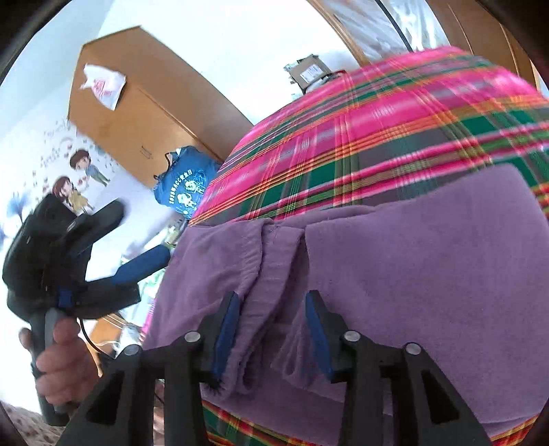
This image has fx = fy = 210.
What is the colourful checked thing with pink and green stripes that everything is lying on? A plaid bed cover
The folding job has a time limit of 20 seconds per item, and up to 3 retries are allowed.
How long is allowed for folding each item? Each item is allowed 20 seconds.
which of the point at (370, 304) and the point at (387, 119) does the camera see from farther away the point at (387, 119)
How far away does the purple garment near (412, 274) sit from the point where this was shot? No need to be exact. approx. 9 cm
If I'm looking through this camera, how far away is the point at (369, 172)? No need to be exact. approx. 18 cm
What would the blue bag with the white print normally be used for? Carrying things
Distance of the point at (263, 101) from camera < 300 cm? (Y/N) Y
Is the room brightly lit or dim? Brightly lit
